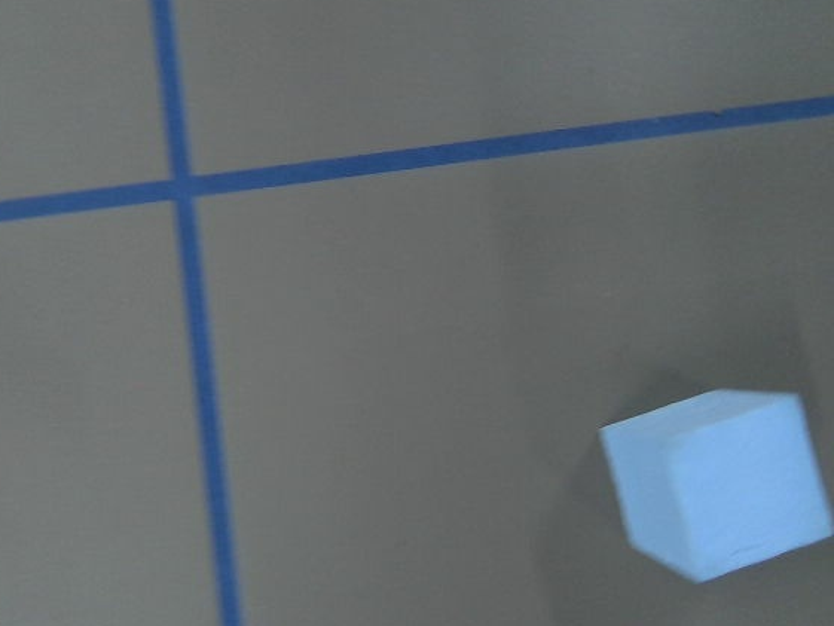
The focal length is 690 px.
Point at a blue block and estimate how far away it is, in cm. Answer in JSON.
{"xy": [720, 488], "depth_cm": 26.7}
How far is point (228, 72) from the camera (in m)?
0.323
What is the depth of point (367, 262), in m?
0.327
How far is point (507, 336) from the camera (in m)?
0.332
